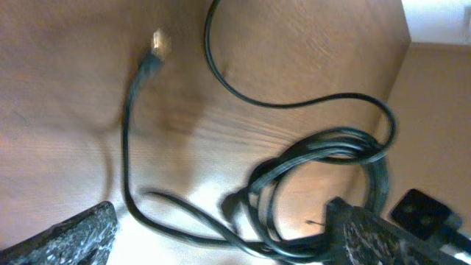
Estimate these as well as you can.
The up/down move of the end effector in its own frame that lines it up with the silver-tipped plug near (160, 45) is 4.9 cm up.
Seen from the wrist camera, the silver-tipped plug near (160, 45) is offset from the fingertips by 6.6 cm left.
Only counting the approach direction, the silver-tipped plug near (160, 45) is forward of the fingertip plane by 15.2 cm.
